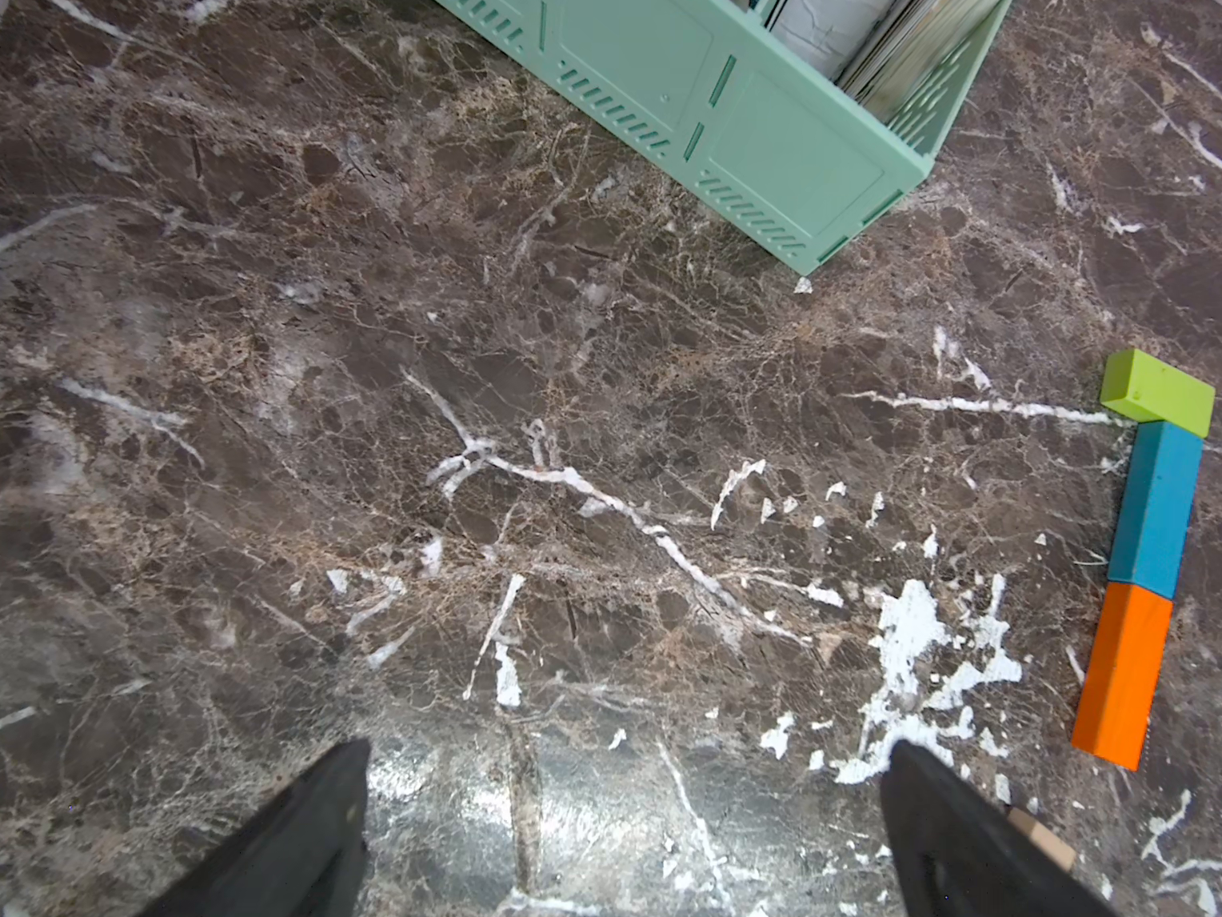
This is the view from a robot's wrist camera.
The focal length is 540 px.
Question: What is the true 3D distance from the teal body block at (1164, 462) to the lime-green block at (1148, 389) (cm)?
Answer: 4.0 centimeters

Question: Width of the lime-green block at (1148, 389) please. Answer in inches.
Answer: 1.3 inches

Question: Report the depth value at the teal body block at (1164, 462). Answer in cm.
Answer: 30.2 centimeters

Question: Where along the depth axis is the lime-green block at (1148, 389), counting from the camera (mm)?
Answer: 303 millimeters

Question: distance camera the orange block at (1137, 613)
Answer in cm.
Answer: 29.1 centimeters

